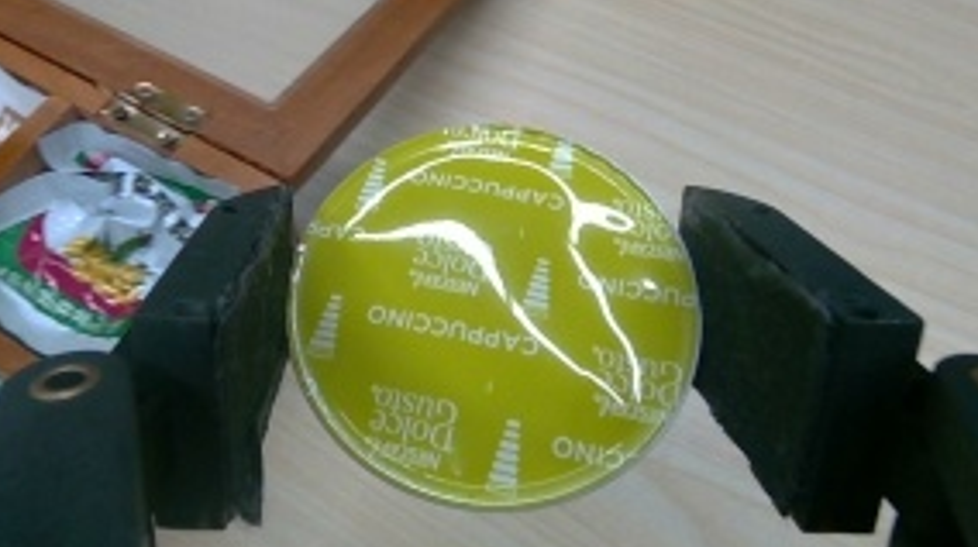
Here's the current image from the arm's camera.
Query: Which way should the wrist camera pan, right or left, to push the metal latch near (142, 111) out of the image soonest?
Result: Right
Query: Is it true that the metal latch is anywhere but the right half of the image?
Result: Yes
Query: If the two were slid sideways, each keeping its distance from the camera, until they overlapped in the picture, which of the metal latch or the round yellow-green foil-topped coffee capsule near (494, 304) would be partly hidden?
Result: The metal latch
